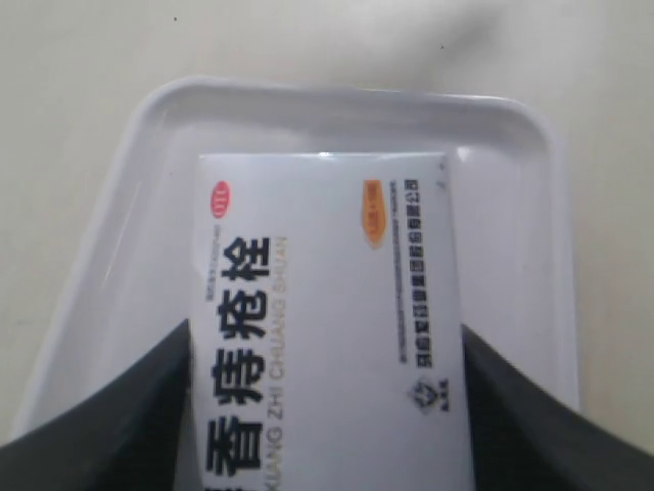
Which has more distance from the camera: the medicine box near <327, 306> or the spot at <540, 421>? I think the medicine box near <327, 306>.
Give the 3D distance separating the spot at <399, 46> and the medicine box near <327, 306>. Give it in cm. They're about 20.0 cm apart.
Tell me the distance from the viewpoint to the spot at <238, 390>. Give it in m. Maybe 0.094 m.
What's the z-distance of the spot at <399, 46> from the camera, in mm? Roughly 262 mm.
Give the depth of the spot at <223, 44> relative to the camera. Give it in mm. I'd say 275 mm.
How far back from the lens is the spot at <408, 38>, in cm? I'd say 26.4 cm.
